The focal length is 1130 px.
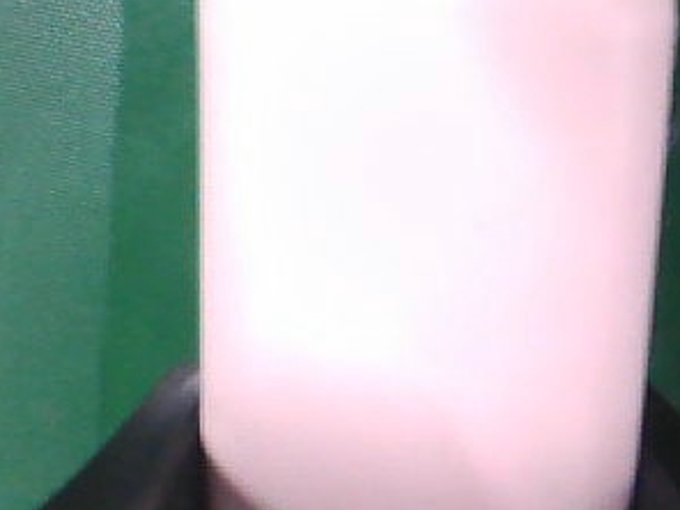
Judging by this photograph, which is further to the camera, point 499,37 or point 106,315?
point 106,315

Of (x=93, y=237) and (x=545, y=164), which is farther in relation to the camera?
(x=93, y=237)

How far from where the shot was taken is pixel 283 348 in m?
0.10

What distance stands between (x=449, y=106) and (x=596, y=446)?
0.111 feet

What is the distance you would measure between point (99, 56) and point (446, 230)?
15.0 centimetres

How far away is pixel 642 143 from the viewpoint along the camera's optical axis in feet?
0.32

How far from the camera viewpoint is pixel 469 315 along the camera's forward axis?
9.8 centimetres

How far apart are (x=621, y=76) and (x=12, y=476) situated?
0.22 meters

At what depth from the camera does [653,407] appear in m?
0.11

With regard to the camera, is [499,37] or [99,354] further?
[99,354]

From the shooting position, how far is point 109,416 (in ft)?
0.86

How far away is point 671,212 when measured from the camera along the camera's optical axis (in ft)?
0.69

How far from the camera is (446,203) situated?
9.5cm

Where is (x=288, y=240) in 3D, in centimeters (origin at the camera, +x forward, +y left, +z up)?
(9.8, 0.4, 0.1)

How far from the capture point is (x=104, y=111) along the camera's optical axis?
0.23 metres

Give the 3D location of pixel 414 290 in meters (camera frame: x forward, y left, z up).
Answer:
(0.097, -0.006, -0.003)

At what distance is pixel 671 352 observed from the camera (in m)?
0.22

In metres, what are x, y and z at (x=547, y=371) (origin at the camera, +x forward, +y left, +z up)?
(0.099, -0.018, -0.010)

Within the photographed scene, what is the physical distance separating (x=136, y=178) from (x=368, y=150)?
150 millimetres

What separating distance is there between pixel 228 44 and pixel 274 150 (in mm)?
10
